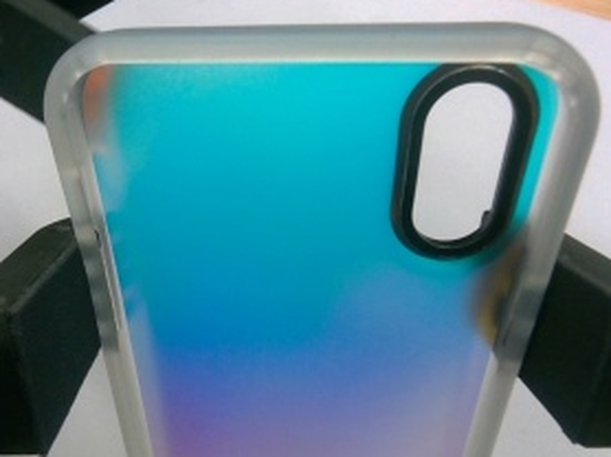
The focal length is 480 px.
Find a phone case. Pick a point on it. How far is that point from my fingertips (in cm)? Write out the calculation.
Where the fingertips would meet: pixel (294, 278), depth ~ 11.2 cm
Phone case: pixel (317, 330), depth ~ 7.7 cm
Ahead = object depth - fingertip depth = 7.7 - 11.2 = -3.5 cm
Right of the fingertips ~ 0.1 cm
Down from the fingertips ~ 0.6 cm
Total distance = sqrt(ahead**2 + right**2 + down**2) = sqrt((-3.5)**2 + 0.1**2 + 0.6**2) = 3.6 cm
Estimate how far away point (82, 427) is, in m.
0.205
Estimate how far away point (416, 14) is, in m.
0.351
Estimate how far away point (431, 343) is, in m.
0.076
